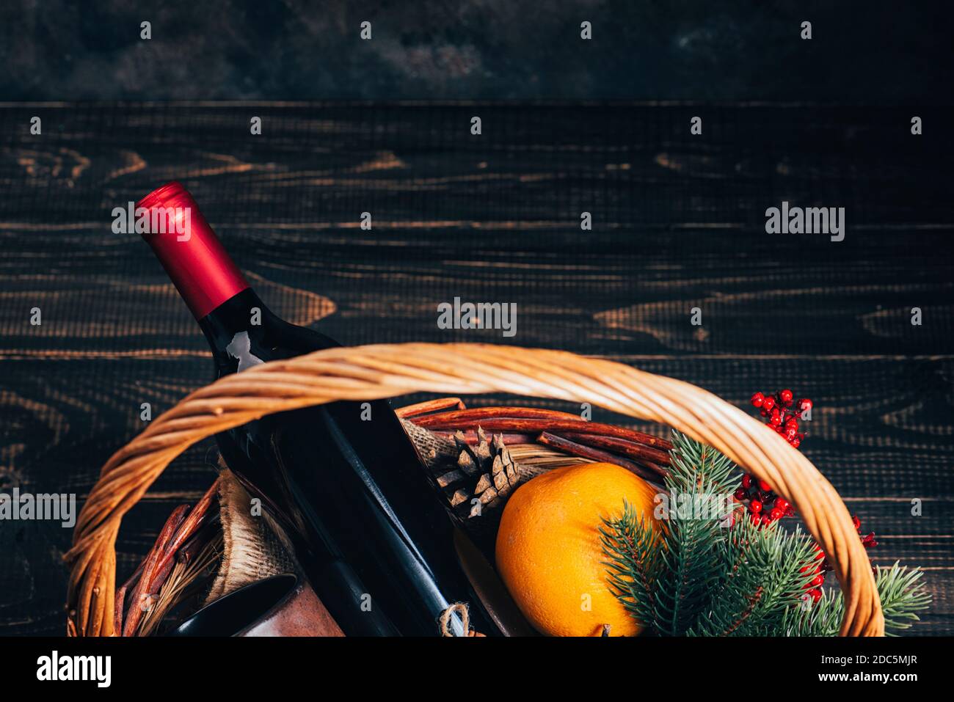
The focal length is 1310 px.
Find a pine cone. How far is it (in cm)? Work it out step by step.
Position in the image: (480, 476)
Endpoints: (463, 518), (497, 434)
Size in pixels = √((497 − 463)² + (518 − 434)²) = 91 px
Actual size ≈ 4.6 cm
Distance from the camera = focal length × actual size ÷ size in pixels = 1310 × 4.6 ÷ 91 = 66.2 cm
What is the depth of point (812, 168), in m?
0.91
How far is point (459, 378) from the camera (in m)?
0.51
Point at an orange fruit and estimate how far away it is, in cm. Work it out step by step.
Position in the image: (566, 548)
Endpoints: (553, 635), (580, 466)
Size in pixels = √((580 − 553)² + (635 − 466)²) = 171 px
Actual size ≈ 7.9 cm
Distance from the camera = focal length × actual size ÷ size in pixels = 1310 × 7.9 ÷ 171 = 60.5 cm
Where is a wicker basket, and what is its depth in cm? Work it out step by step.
Position in the image: (460, 378)
Endpoints: (117, 452), (832, 486)
Size in pixels = √((832 − 117)² + (486 − 452)²) = 716 px
Actual size ≈ 28.6 cm
Distance from the camera = focal length × actual size ÷ size in pixels = 1310 × 28.6 ÷ 716 = 52.3 cm
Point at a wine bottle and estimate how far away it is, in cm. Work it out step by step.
Position in the image: (318, 453)
Endpoints: (151, 194), (433, 632)
Size in pixels = √((433 − 151)² + (632 − 194)²) = 521 px
Actual size ≈ 25.5 cm
Distance from the camera = focal length × actual size ÷ size in pixels = 1310 × 25.5 ÷ 521 = 64.1 cm
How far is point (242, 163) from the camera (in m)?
0.92
